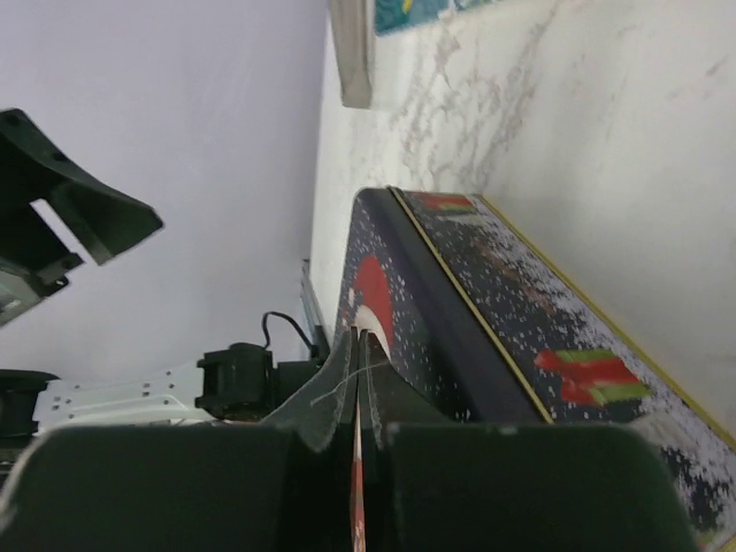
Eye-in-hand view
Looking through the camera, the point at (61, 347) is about 0.808 metres away.
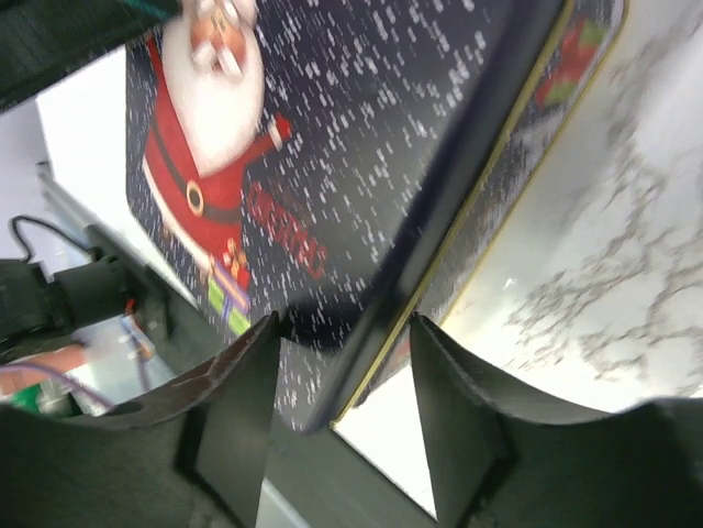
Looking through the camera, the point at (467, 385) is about 0.084 metres away.
